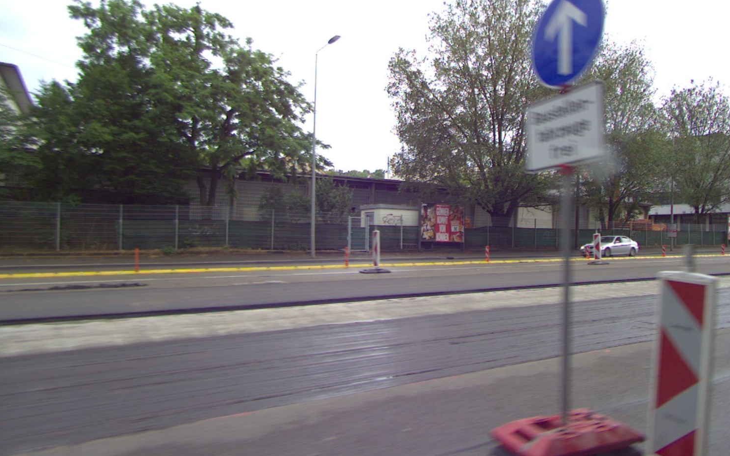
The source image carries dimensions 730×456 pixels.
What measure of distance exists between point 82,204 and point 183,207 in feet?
15.7

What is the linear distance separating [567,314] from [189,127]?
907 inches

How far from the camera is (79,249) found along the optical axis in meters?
22.6

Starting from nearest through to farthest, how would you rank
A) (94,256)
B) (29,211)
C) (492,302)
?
1. (492,302)
2. (94,256)
3. (29,211)

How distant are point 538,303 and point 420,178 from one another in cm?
2636

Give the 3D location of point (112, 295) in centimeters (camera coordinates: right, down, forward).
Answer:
(-442, 114, 859)

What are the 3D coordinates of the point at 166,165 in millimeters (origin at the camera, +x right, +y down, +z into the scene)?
(-9847, -2973, 24323)

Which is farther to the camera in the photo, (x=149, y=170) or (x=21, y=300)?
(x=149, y=170)

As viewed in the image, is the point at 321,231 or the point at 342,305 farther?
the point at 321,231

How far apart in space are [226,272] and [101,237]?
16246 millimetres

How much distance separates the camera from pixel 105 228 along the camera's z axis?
26.1 metres

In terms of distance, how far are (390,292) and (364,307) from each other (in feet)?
5.08

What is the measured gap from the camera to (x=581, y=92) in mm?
2763

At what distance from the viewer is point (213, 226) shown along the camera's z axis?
84.1 ft

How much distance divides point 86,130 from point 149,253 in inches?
231

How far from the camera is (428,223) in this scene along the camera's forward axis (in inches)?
1276

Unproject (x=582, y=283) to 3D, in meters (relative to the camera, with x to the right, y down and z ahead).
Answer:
(5.63, 1.39, 12.41)

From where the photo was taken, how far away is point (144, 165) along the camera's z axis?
2308 cm

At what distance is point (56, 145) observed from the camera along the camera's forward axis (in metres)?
21.8

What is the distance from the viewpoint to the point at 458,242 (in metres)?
34.0

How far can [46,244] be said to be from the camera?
2324cm

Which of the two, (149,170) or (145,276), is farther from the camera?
(149,170)

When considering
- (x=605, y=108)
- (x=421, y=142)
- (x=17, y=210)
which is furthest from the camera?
(x=421, y=142)
